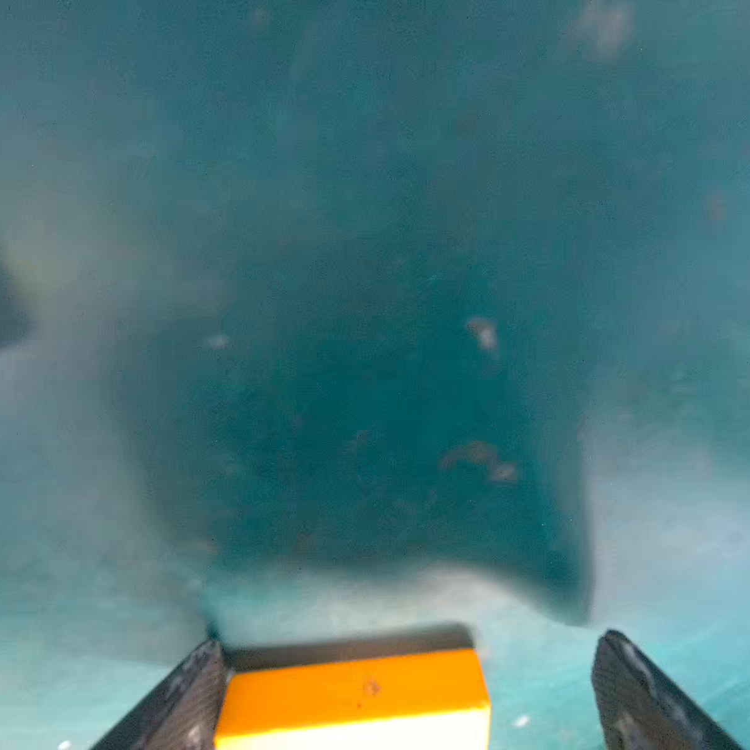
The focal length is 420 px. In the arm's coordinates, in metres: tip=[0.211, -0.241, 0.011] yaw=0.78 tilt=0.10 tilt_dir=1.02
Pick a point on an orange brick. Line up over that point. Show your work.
Orange brick: at (349, 694)
Where the gripper would land: (403, 652)
Offset right in the picture ≈ -0.012 m
Offset up in the picture ≈ -0.005 m
Picture right, in the arm's axes = (cos(yaw), sin(yaw)) = (cos(0.78), sin(0.78)) = (0.711, 0.703)
Picture up, in the arm's axes = (-sin(yaw), cos(yaw)) = (-0.703, 0.711)
Move = offset right × picture right + offset up × picture up = -0.012 × (0.711, 0.703) + (-0.005) × (-0.703, 0.711) = (-0.005, -0.012) m
Target = tip + move = (0.211, -0.241) + (-0.005, -0.012) = (0.206, -0.253) m
Length of the move = √((-0.005)² + (-0.012)²) = 0.013 m
Lined up already (within 0.02 m)? 0.013 < 0.02, so yes
